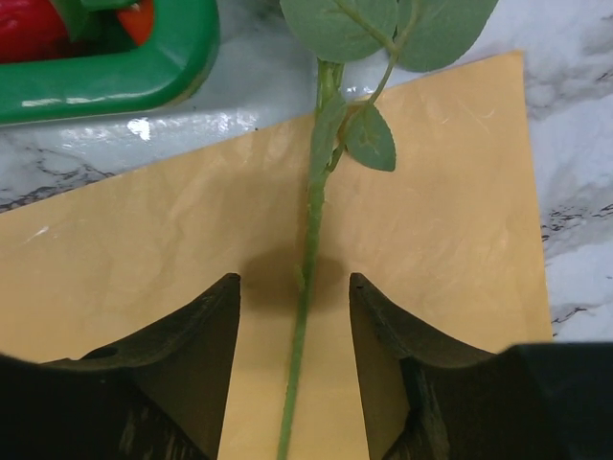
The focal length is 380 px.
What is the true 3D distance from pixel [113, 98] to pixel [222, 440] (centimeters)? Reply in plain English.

Between pixel [113, 98] and pixel [222, 440], the distance is 16.5 centimetres.

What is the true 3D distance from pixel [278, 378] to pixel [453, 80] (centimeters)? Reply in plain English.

Between pixel [278, 378] and pixel [453, 80], the distance is 14.4 centimetres.

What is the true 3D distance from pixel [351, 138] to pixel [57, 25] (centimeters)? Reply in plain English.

Between pixel [351, 138] and pixel [57, 25], the distance is 9.5 centimetres.

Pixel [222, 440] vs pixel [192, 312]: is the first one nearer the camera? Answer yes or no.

No

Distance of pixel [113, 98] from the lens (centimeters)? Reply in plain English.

Seen from the camera, pixel [113, 98] lies at a depth of 7.9 centimetres.

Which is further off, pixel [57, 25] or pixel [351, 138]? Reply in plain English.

Looking at pixel [57, 25] and pixel [351, 138], the one further back is pixel [351, 138].

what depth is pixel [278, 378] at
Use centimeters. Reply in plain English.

The distance from the camera to pixel [278, 378] is 17.2 centimetres.

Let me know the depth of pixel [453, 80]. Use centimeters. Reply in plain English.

From where the picture was taken, pixel [453, 80] is about 13.8 centimetres away.

